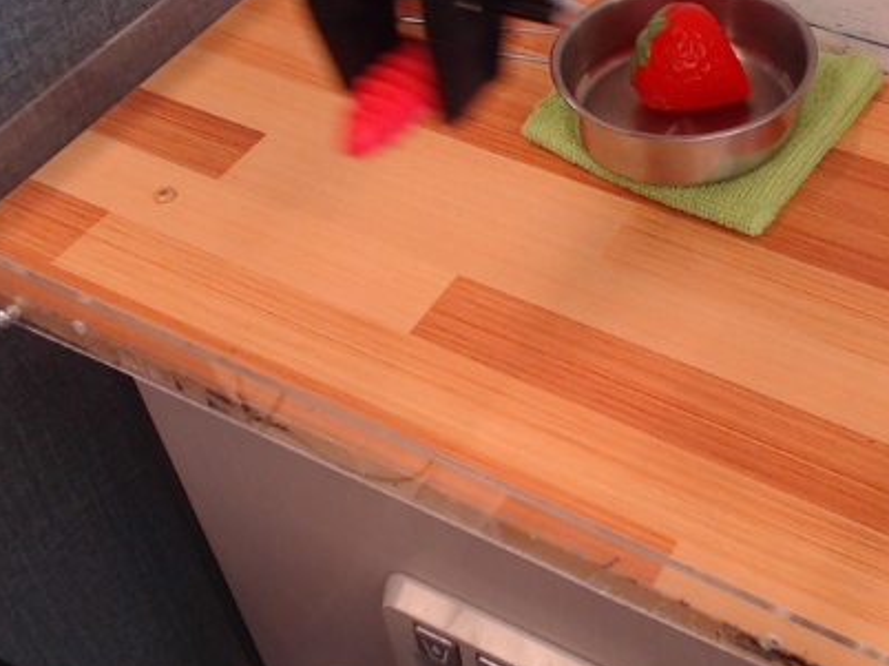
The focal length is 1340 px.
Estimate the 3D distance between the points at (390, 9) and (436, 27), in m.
0.042
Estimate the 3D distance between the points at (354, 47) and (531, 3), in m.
0.061
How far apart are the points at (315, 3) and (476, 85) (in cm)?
5.0
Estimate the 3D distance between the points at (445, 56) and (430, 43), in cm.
0.5
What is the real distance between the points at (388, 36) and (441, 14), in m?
0.048
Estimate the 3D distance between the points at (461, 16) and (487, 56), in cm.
3.7
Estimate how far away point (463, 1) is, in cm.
35.4
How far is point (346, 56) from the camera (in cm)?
38.6
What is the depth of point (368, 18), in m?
0.388
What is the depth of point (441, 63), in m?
0.372
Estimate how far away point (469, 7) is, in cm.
35.7
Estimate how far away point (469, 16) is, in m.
0.358
